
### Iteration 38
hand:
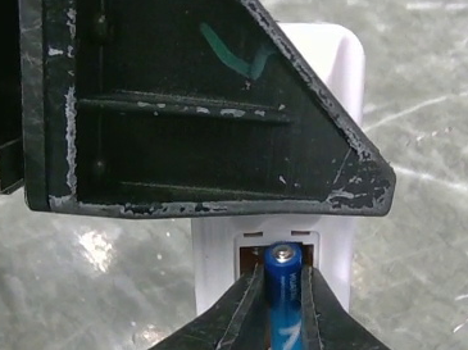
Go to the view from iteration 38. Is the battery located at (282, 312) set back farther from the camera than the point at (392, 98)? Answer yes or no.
no

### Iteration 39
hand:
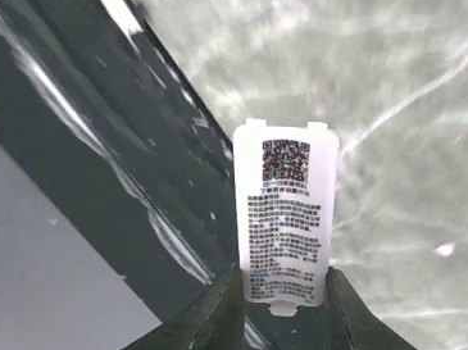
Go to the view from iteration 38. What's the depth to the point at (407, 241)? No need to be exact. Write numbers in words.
three hundred seven millimetres

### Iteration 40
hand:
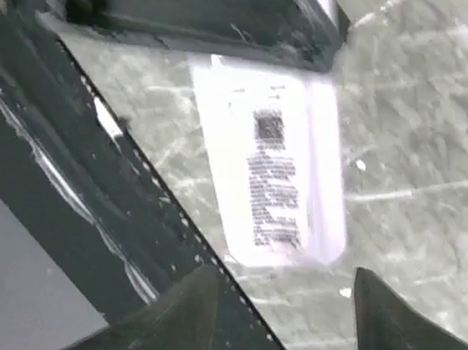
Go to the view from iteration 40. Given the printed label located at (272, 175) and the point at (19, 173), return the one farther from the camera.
the point at (19, 173)

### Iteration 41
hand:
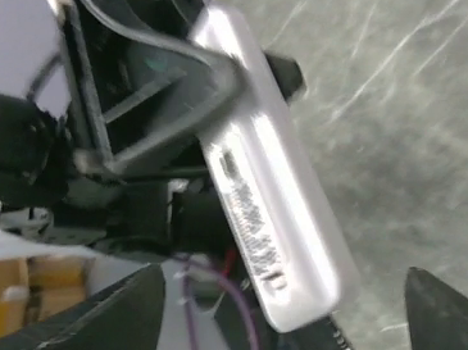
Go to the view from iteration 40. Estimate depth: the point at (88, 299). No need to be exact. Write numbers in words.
four hundred thirty-five millimetres
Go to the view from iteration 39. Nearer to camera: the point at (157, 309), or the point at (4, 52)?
the point at (4, 52)
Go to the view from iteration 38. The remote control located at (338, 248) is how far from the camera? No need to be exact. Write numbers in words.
one hundred forty-three millimetres
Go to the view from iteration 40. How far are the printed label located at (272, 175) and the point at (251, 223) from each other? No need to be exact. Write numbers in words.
twenty-three millimetres
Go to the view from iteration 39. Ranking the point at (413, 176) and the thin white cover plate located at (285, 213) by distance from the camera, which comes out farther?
the point at (413, 176)
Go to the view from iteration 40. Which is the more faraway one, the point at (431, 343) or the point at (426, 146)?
the point at (426, 146)
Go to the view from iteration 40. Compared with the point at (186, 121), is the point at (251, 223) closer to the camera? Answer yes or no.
yes
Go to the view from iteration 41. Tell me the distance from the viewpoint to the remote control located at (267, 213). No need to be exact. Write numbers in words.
one hundred eighty-seven millimetres
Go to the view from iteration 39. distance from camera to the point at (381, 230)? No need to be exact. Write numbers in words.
two hundred eighty-nine millimetres
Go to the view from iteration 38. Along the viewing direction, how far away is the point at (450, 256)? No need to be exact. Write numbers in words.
two hundred ninety-nine millimetres
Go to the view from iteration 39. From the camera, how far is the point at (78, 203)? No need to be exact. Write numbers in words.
three hundred twenty-five millimetres
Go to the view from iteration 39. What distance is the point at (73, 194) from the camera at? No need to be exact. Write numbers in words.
three hundred twenty-two millimetres
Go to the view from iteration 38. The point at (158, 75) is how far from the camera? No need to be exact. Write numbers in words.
one hundred seventeen millimetres
